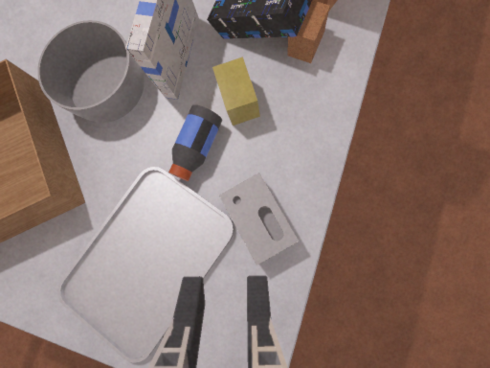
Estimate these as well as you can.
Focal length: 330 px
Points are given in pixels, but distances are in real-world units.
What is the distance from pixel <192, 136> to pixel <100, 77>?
0.21 m
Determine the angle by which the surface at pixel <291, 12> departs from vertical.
29°
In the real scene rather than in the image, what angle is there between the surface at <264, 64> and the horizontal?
0°
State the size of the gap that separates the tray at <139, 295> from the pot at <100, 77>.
0.09 m
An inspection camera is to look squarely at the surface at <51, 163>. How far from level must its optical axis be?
0°
